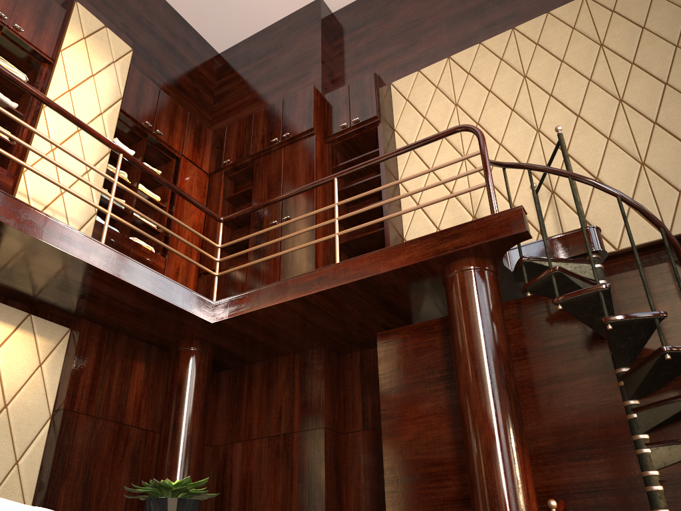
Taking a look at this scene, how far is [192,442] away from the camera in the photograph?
398 centimetres

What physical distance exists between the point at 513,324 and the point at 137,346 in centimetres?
263

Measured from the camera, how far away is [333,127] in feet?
17.7

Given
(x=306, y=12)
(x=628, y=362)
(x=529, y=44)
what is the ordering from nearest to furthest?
1. (x=628, y=362)
2. (x=529, y=44)
3. (x=306, y=12)

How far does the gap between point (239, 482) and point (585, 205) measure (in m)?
3.20

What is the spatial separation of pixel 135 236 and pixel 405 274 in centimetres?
279

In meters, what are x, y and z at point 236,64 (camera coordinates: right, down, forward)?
(-1.22, -2.23, 6.92)

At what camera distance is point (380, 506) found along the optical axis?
156 inches

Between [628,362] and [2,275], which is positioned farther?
[2,275]

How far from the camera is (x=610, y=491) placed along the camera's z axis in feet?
9.29

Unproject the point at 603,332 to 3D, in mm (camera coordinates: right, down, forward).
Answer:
(1376, 402, 3085)

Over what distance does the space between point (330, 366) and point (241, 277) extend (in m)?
1.14

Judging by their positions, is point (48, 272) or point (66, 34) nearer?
point (48, 272)

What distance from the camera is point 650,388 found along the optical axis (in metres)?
2.87

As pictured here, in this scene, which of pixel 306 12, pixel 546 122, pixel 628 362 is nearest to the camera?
pixel 628 362

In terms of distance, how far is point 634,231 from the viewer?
3.86m

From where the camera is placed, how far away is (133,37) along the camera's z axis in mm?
5920

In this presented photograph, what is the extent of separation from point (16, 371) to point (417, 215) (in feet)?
10.1

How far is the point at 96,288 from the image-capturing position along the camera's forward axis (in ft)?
11.7

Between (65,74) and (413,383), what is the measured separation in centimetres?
349

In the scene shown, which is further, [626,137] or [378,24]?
[378,24]

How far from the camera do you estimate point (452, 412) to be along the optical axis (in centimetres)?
341

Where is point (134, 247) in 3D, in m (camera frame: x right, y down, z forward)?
(-1.65, -0.06, 4.73)
